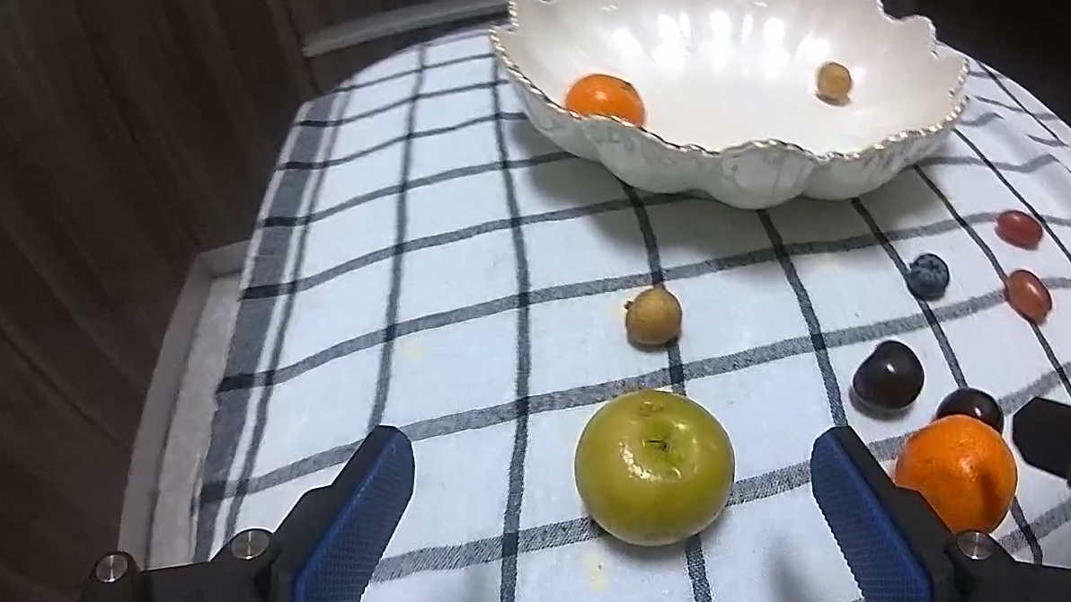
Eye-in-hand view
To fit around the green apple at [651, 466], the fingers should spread 0.046 m.
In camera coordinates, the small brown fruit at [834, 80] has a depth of 0.326 m.
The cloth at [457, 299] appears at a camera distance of 0.242 m.
